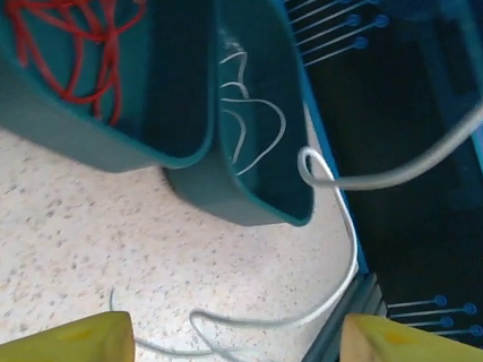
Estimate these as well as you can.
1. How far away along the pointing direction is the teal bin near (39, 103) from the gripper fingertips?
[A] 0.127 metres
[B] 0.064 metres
[A]
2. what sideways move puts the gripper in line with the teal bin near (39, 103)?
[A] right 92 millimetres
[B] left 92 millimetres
[B]
